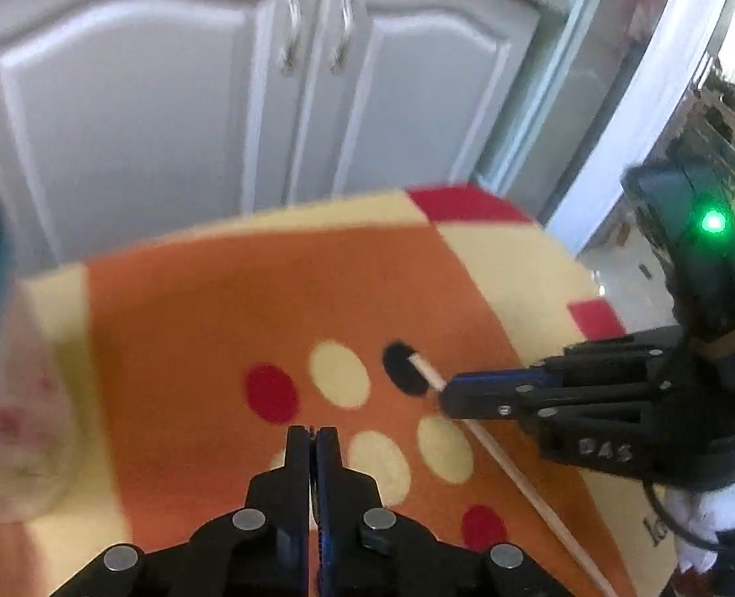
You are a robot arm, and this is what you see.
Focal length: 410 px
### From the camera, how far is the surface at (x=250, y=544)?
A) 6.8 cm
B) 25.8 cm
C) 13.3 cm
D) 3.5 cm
A

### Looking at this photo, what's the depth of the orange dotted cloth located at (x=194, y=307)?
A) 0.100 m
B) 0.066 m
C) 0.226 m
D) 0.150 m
C

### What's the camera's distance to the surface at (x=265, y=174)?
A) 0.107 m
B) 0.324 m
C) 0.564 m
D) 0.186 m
C

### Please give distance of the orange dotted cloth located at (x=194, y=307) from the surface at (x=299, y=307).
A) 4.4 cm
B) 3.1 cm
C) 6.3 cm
C

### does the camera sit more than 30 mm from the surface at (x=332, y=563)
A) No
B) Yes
B

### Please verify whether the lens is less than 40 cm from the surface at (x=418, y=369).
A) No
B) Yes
B

